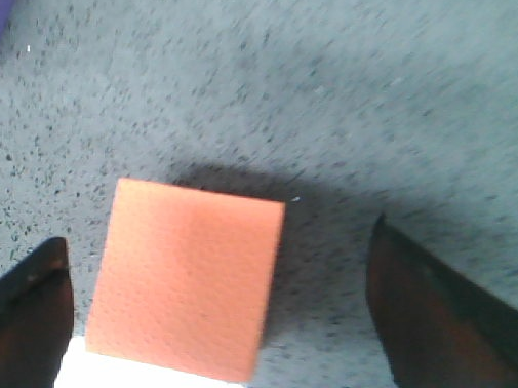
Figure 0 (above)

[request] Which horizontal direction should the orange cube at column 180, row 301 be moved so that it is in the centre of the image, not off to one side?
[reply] Right
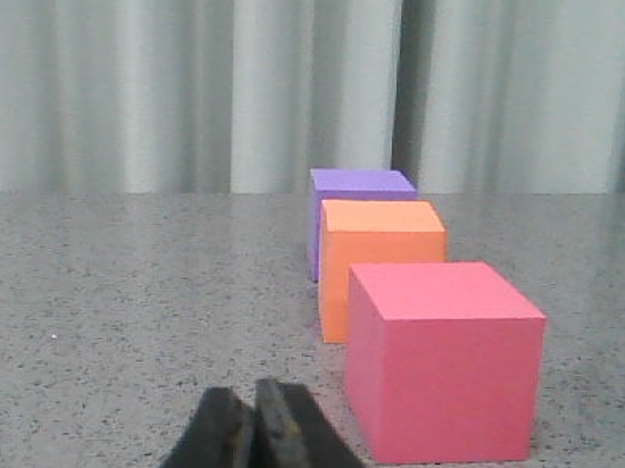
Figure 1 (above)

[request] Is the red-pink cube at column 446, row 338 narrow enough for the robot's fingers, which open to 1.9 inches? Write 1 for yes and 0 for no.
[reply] 0
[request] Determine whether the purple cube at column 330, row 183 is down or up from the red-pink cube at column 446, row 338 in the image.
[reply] Up
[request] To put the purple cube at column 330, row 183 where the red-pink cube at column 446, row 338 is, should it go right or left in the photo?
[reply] Right
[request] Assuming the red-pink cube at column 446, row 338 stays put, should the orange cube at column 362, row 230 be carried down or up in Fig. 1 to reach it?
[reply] Down
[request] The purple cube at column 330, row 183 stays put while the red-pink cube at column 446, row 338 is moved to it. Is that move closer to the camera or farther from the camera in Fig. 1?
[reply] Farther
